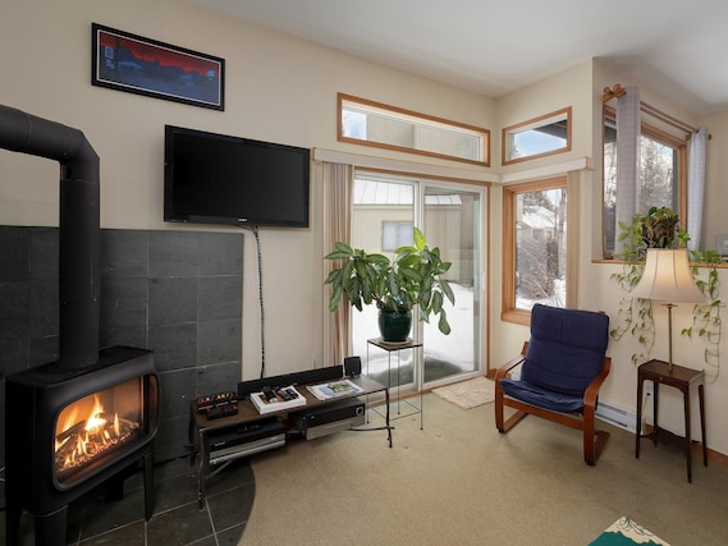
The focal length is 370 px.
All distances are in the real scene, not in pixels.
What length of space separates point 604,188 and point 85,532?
4559mm

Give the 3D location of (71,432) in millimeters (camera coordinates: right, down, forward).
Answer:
(-1372, 750, 1751)

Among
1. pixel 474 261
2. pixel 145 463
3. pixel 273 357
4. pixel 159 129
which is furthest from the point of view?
pixel 474 261

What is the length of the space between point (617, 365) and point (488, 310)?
134 cm

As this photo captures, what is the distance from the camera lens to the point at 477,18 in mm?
2744

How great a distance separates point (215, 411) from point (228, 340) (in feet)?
1.88

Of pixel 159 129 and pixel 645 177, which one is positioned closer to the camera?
pixel 159 129

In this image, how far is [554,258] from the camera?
3799 millimetres

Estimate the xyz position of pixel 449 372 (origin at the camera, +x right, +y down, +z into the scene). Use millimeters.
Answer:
(958, 1114, 4079)

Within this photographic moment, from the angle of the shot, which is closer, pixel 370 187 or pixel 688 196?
pixel 370 187

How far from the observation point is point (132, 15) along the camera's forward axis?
7.91 ft

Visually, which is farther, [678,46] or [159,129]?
[678,46]

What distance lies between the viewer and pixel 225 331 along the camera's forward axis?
2.74m

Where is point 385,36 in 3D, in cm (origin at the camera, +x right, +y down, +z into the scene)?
(18, -191, 296)

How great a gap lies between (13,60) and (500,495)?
3.79 m

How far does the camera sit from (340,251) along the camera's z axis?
9.47 ft

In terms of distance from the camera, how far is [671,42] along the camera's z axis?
3.02 meters

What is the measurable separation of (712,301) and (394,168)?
2644 mm

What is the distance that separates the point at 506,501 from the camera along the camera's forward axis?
7.10ft

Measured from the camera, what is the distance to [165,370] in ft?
8.31

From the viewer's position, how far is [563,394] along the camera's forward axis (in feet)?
9.53

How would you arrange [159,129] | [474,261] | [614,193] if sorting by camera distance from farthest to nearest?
[474,261]
[614,193]
[159,129]

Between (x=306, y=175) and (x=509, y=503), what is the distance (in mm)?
2638
